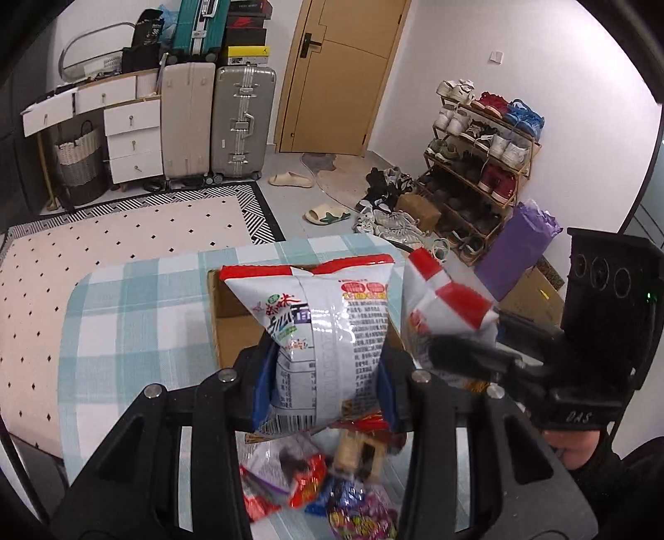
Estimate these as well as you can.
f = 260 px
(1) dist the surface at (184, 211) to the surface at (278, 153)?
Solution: 114.2 cm
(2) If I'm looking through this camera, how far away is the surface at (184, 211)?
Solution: That's 123.6 cm.
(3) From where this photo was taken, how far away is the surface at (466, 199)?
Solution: It's about 147.3 cm away.
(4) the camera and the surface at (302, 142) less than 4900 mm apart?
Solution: yes
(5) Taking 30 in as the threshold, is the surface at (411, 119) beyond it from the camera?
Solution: yes
